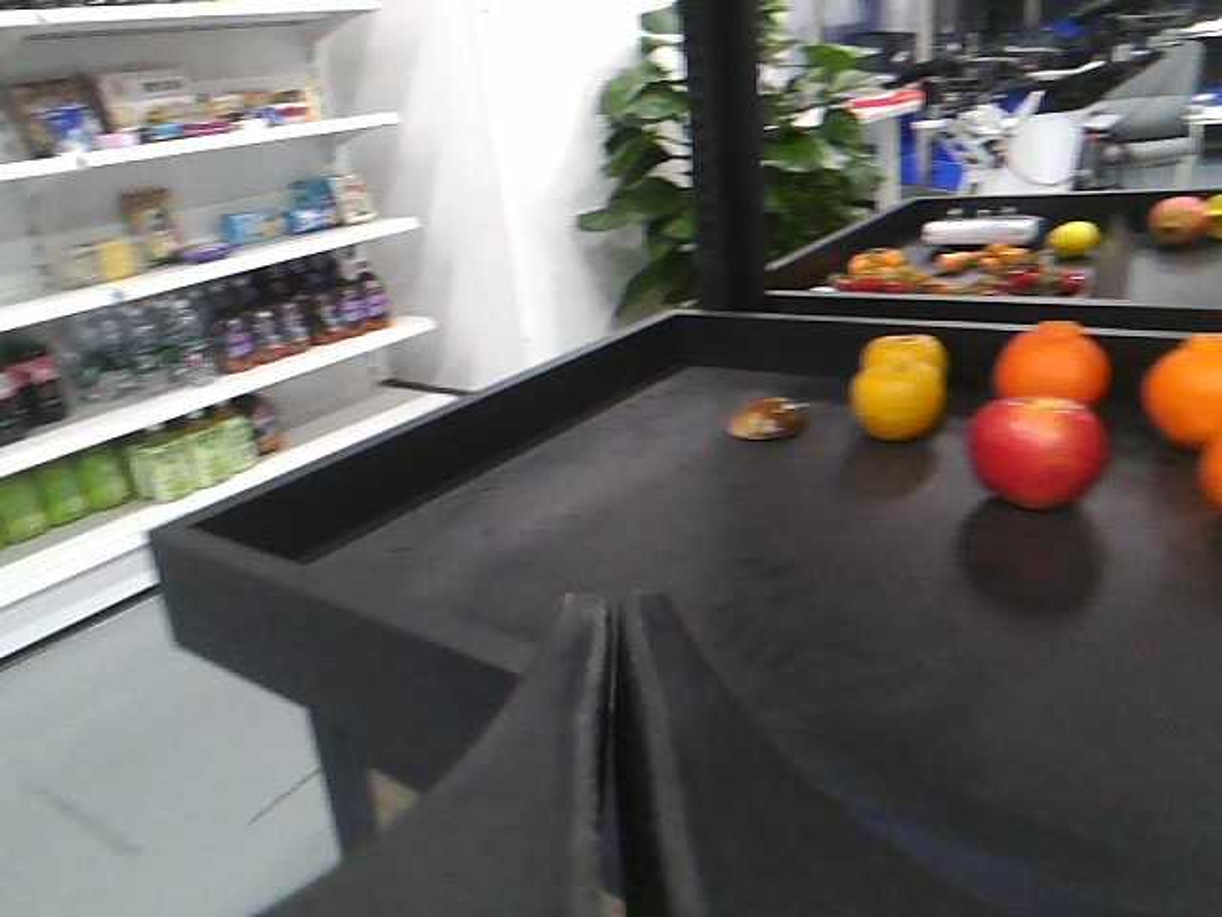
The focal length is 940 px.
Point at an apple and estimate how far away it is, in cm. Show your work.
Pixel: (1037, 449)
Endpoints: (1037, 398), (1037, 507)
Apparent size = 507 − 398 = 109 px
Actual size ≈ 8.4 cm
Depth = focal length × actual size / apparent size = 940 × 8.4 / 109 = 72.4 cm
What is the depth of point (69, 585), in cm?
215.2
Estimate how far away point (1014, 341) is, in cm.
92.2
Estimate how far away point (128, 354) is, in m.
2.411
